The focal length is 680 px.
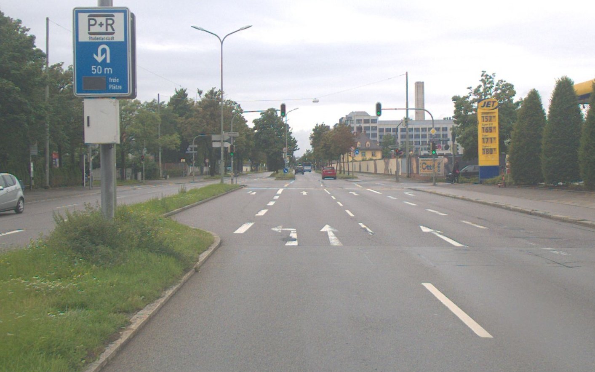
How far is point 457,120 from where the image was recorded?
5377cm

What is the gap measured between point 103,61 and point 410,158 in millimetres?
66494

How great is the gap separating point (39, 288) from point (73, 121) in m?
54.6

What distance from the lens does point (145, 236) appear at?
969 cm

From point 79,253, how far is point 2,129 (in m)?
34.1

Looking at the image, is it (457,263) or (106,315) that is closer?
(106,315)

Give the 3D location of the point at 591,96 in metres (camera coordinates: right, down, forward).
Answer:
(13.49, -3.92, 30.96)

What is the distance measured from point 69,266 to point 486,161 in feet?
145

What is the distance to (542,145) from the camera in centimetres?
3889

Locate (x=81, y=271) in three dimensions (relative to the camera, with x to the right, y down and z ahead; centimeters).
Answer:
(-265, 100, 840)

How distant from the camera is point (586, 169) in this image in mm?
30837

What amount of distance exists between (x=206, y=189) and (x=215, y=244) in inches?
967

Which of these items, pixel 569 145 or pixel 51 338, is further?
pixel 569 145

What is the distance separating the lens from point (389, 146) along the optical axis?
71.0 m

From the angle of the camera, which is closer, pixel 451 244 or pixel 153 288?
pixel 153 288

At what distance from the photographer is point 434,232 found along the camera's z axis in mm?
16366

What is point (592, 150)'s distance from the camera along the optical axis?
1195 inches

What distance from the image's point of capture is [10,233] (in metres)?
17.9

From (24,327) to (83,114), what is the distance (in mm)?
54885

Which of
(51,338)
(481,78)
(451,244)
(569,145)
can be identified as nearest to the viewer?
(51,338)

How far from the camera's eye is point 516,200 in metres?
28.7

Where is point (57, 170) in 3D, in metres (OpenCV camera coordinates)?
(-19.13, -1.18, 54.44)

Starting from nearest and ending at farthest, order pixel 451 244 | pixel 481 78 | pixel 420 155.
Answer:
pixel 451 244 → pixel 481 78 → pixel 420 155
